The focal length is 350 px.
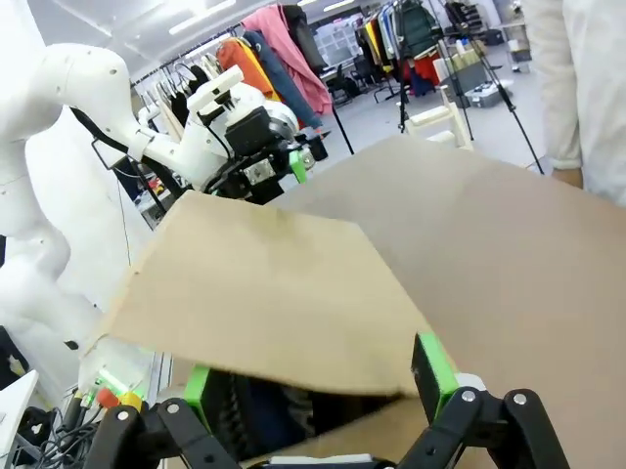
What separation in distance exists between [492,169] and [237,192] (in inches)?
15.26

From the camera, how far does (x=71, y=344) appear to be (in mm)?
602

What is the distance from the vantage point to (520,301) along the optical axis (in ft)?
0.95

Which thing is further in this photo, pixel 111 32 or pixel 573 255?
pixel 111 32

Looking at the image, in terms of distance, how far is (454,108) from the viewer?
2.28 meters

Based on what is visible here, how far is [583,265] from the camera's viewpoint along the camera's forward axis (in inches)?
10.88

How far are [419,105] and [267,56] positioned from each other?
121.05 inches

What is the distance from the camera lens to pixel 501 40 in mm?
4386

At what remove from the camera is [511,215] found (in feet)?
1.30

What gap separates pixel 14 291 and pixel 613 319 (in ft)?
2.86

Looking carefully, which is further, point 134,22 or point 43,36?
point 134,22

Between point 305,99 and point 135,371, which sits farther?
point 305,99

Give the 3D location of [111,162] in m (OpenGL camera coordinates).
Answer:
(-0.708, 0.276, -1.086)

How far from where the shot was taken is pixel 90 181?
1.47m

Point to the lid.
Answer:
(265,294)

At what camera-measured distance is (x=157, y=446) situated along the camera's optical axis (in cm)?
8.9

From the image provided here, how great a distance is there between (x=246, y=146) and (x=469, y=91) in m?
3.36

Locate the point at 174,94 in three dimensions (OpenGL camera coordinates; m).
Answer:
(-0.735, 0.776, -1.665)
